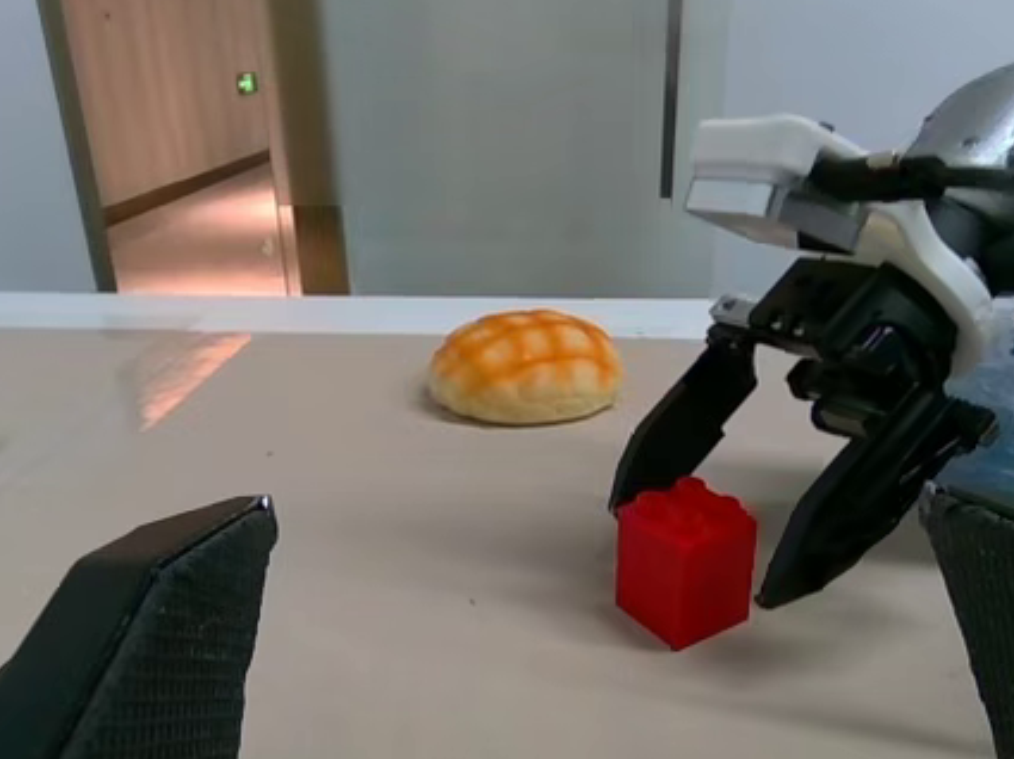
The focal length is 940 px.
the red cube at (685, 538) grip opening (centimeters)	4.1
